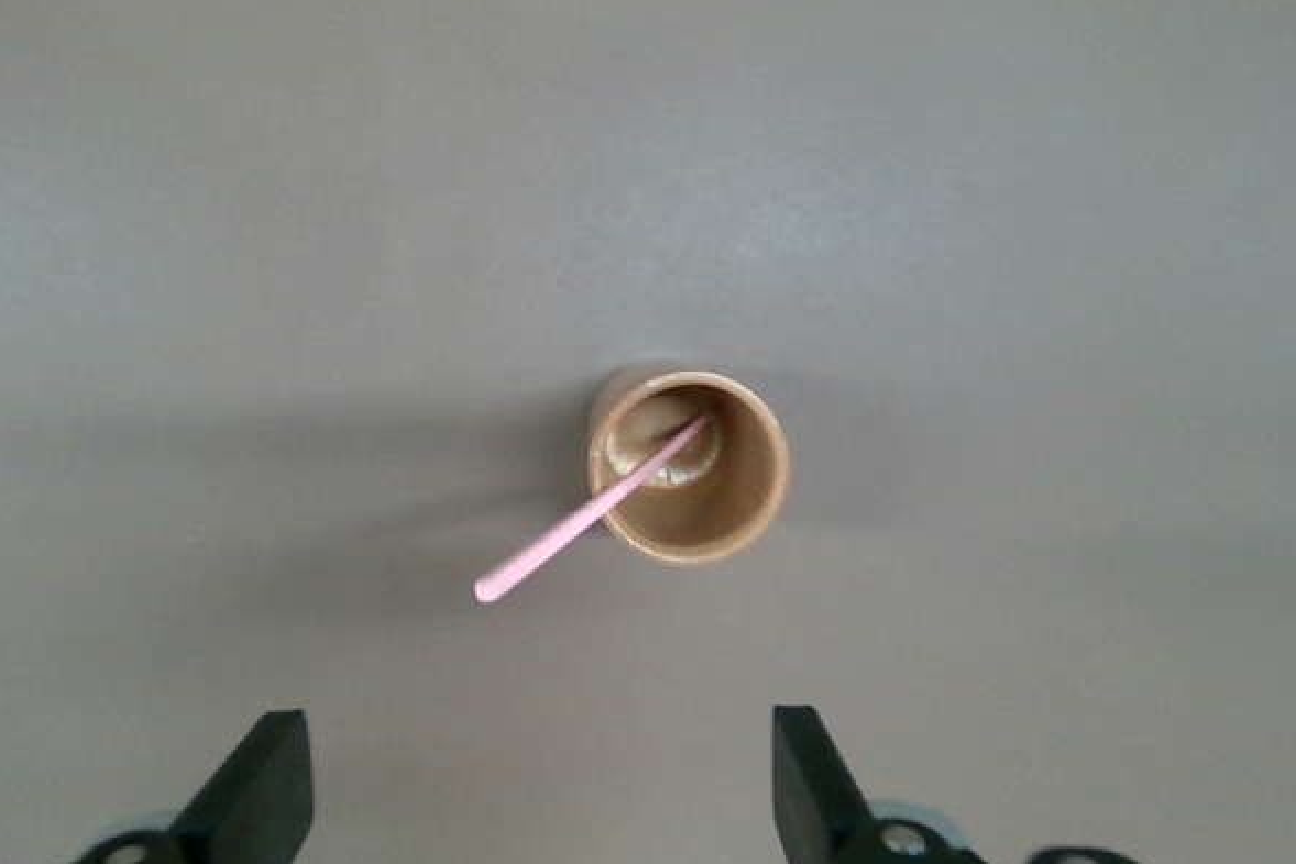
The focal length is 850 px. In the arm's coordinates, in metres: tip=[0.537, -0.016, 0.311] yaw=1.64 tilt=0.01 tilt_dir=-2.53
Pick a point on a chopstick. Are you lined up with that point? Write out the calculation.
Chopstick: pixel (579, 517)
Where the gripper would land: (565, 544)
Error right in the image ≈ 0.004 m
Error up in the image ≈ 0.007 m
Image right, in the arm's axes = (cos(yaw), sin(yaw)) = (cos(1.64), sin(1.64)) = (-0.069, 0.998)
Image up, in the arm's axes = (-sin(yaw), cos(yaw)) = (-0.998, -0.069)
Move = error right × image right + error up × image up = 0.004 × (-0.069, 0.998) + 0.007 × (-0.998, -0.069) = (-0.007, 0.004) m
Goal = tip + move = (0.537, -0.016) + (-0.007, 0.004) = (0.530, -0.012) m
Distance to move = √((-0.007)² + 0.004²) = 0.008 m
Lined up (within 0.02 m)? 0.008 < 0.02, so yes
